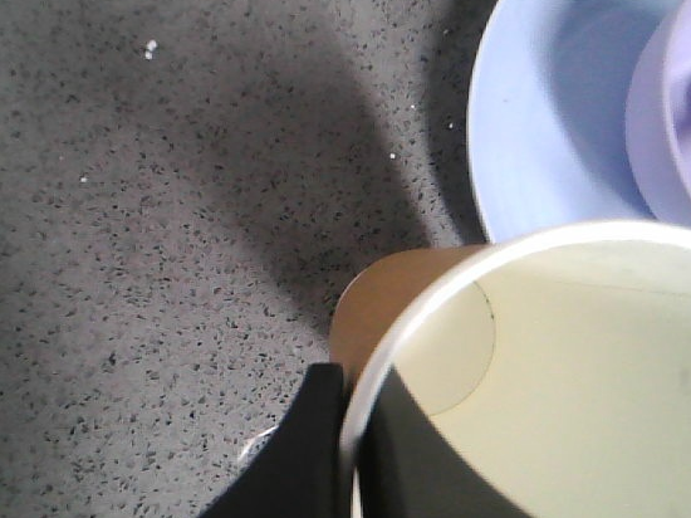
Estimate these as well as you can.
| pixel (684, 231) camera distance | 9.4 cm |
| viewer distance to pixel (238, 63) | 24.7 cm |
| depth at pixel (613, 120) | 26.3 cm |
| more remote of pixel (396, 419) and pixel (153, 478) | pixel (153, 478) |
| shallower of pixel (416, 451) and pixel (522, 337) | pixel (416, 451) |
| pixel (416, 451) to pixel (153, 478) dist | 17.1 cm |
